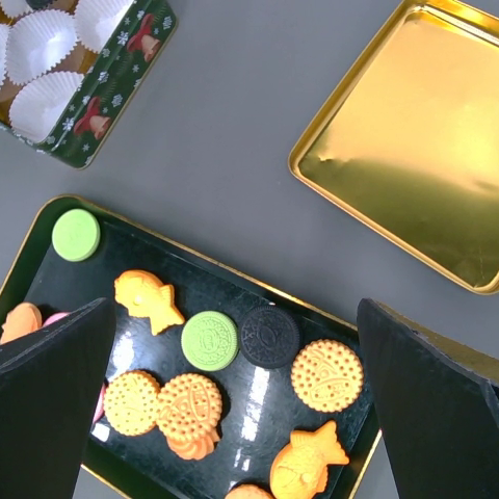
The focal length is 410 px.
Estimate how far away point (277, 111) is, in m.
0.332
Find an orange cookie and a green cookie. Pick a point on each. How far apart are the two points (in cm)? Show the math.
Orange cookie: at (326, 371), depth ~ 28.0 cm
Green cookie: at (209, 342), depth ~ 30.5 cm
Offset across the image ~ 8.4 cm
Depth offset = 30.5 - 28.0 = 2.5 cm
Total distance = sqrt(offset across the image**2 + depth offset**2) = sqrt(8.4**2 + 2.5**2) = 8.8 cm
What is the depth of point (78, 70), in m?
0.354
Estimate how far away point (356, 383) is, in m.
0.274
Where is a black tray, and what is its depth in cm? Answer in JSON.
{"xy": [262, 410], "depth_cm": 29.7}
